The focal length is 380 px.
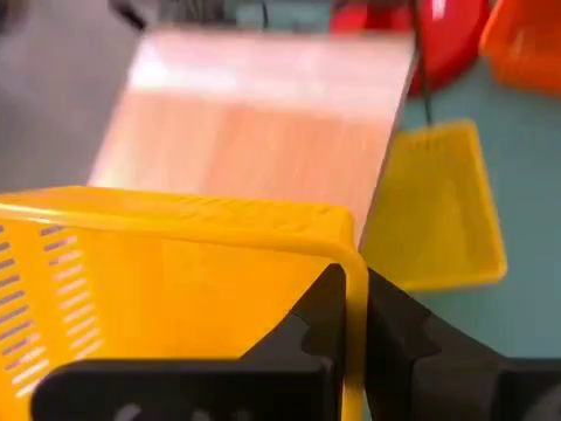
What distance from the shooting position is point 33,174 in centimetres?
179.2

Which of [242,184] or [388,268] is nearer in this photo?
[242,184]

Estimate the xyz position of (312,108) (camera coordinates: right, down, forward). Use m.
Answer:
(0.018, -0.057, 0.210)

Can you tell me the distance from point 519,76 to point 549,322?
190 mm

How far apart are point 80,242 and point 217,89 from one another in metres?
0.12

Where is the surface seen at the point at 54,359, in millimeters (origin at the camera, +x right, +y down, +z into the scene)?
(-93, 62, 164)

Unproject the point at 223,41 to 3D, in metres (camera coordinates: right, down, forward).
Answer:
(-0.036, -0.109, 0.249)

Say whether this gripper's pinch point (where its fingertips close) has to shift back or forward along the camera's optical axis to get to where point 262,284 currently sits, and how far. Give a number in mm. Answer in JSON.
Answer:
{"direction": "forward", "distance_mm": 50}

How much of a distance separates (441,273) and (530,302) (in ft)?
0.22

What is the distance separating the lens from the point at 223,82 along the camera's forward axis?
0.794 feet

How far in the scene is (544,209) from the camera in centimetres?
27.0

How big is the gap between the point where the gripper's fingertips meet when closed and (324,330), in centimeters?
4.5

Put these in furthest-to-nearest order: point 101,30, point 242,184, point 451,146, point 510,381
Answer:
point 101,30
point 451,146
point 242,184
point 510,381

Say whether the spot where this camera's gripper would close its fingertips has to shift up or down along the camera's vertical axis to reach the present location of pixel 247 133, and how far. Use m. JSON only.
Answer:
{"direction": "up", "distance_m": 0.065}

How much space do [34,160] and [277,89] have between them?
1.94 meters

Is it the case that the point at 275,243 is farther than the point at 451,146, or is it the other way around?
the point at 451,146

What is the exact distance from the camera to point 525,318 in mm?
262

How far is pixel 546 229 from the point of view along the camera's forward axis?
0.876 feet

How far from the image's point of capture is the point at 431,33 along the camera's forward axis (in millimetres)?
328

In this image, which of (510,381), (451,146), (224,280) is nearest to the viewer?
(510,381)

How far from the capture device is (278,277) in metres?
0.15

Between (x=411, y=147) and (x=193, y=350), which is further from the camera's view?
(x=411, y=147)

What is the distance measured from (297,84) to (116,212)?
14.9 centimetres

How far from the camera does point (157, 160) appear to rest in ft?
0.84

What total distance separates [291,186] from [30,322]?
0.421ft

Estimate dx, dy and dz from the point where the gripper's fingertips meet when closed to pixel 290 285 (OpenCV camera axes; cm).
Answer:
(-1.6, 1.0, 4.6)

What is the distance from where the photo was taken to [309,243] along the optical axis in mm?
81
